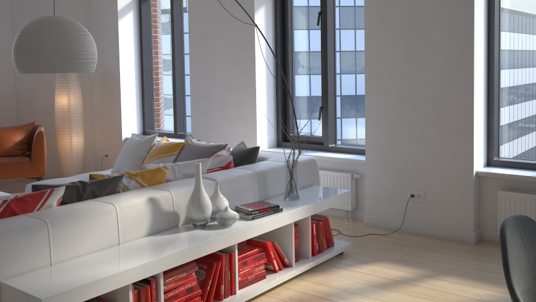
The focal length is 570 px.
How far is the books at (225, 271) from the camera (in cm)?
353.0
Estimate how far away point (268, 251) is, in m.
3.831
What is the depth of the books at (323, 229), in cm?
445.0
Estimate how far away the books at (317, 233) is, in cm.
433.5
